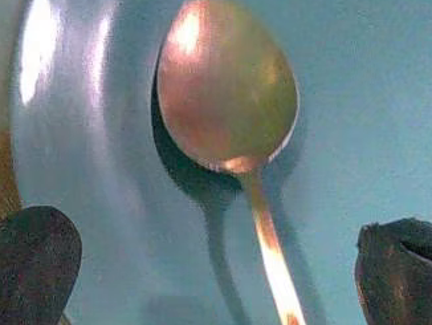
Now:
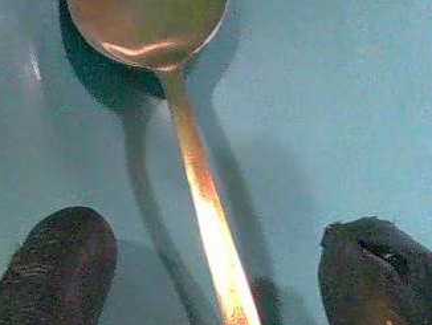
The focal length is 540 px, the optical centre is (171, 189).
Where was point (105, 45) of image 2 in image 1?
[192, 148]
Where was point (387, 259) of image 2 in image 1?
on the gripper
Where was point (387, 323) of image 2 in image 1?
on the gripper
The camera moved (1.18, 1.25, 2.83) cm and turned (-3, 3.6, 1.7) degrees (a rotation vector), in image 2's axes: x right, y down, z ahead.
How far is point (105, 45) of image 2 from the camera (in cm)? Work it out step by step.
Match in image 1: (192, 148)
Lens distortion: small
Without the rotation = (192, 148) rotated by (3, -3.6, -1.7) degrees = (156, 119)
Shift in y = 119 − 45 = 74 px
Pixels from centre = 119 − 189 = -70 px
Depth = (focal length × move down − pixels from centre × move ahead) ÷ shift = (540 × 1.25 − (-70) × 2.83) ÷ 74 = (675 − (-198.1)) ÷ 74 = 873.1 ÷ 74 = 11.8 cm
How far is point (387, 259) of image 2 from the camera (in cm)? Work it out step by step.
Match in image 1: it moves with the camera, so can't triangulate
Estimated depth ≈ 8.0 cm
